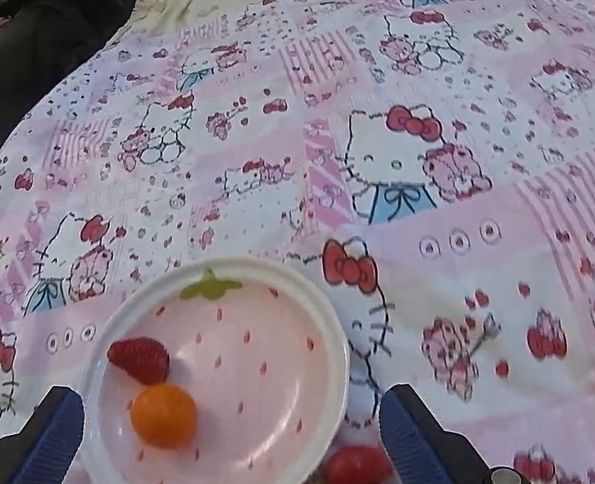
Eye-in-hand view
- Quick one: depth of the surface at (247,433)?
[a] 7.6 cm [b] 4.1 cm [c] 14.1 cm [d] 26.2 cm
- d
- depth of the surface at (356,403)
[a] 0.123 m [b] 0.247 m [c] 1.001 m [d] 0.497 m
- b
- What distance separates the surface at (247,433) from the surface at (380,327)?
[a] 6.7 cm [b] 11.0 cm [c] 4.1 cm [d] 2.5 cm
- b
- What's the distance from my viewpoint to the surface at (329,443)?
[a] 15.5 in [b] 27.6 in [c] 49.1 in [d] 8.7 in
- d
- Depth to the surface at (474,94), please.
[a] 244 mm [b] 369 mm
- b
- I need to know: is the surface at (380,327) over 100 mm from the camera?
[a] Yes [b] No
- a
